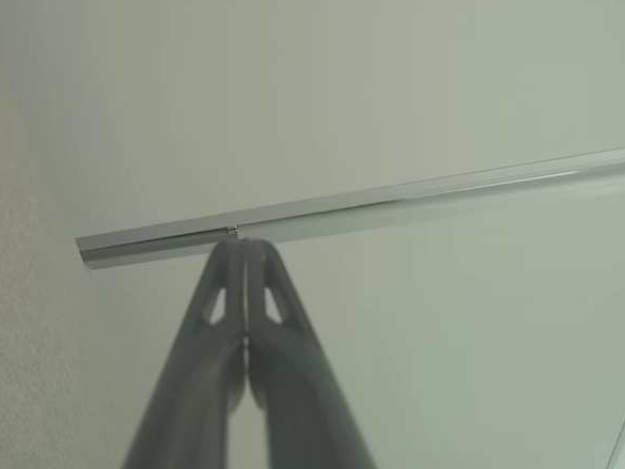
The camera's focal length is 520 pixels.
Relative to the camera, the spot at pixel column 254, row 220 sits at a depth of 0.816 meters.
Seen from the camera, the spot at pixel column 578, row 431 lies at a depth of 1.265 meters.
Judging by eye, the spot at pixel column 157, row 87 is 0.663 meters from the camera.
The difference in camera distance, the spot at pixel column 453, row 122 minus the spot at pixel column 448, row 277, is -0.173 meters.
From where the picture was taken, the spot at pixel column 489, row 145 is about 0.811 meters away.
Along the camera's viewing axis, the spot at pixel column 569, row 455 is 1.319 meters out.
